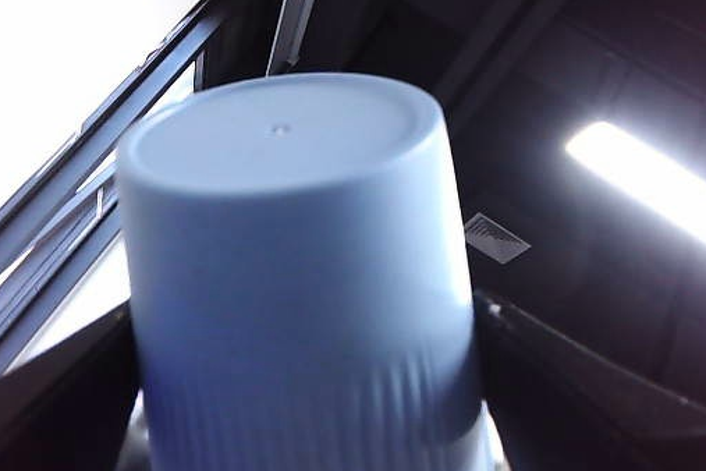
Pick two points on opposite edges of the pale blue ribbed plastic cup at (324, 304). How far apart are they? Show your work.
Physical span ≈ 5.8 cm
Opposite edges: (134, 328), (470, 286)
Span in pixels = √((470 − 134)² + (328 − 286)²) = 339 px
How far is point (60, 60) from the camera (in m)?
1.174
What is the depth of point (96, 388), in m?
0.104
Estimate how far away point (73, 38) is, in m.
1.180
